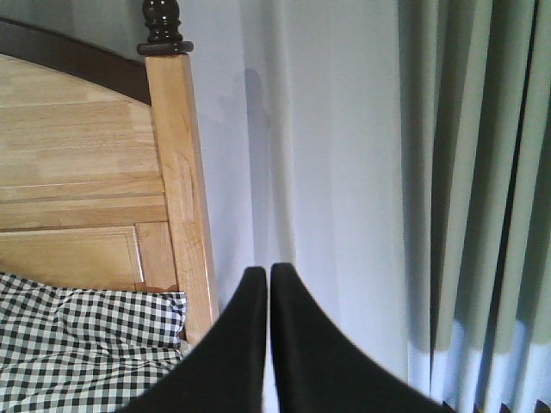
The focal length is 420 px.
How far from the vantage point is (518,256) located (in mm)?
983

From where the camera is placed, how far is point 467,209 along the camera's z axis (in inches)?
38.27

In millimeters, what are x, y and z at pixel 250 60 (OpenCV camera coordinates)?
(-33, -246, 825)

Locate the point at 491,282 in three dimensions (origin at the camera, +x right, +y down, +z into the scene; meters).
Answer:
(0.528, 0.225, 1.014)

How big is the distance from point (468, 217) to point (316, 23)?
583 millimetres

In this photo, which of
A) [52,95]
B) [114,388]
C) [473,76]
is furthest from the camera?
[473,76]

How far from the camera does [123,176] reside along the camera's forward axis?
764 mm

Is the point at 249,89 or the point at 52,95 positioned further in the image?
the point at 249,89

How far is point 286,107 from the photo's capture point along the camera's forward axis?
817 millimetres

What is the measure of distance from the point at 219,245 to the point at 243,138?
234mm

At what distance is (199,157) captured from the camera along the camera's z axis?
2.495 ft

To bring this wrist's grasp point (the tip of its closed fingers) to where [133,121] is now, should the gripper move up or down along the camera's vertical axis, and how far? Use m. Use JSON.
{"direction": "up", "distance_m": 0.143}

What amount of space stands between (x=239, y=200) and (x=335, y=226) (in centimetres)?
20.8

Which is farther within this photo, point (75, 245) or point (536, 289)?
point (536, 289)

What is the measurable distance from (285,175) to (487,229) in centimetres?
51.0

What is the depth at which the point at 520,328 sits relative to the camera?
108.7cm

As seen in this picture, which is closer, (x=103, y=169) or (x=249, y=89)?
(x=103, y=169)

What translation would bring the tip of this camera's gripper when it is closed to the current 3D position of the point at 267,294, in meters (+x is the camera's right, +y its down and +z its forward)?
(0.000, -0.005, -0.020)

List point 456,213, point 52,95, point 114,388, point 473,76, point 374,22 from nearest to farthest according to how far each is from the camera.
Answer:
point 114,388 → point 52,95 → point 374,22 → point 473,76 → point 456,213

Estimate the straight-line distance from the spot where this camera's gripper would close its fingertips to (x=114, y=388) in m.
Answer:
0.639

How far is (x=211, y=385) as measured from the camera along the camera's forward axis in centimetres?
6.5

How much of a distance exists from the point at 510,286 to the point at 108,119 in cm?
94.9

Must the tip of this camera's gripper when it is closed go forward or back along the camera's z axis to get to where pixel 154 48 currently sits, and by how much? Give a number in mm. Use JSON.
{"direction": "forward", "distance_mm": 559}

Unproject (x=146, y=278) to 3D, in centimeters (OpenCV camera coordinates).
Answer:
(-23.2, 17.6, 82.5)

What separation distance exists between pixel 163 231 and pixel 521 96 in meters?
0.765

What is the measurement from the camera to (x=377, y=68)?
0.812 metres

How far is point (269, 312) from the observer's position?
0.102 m
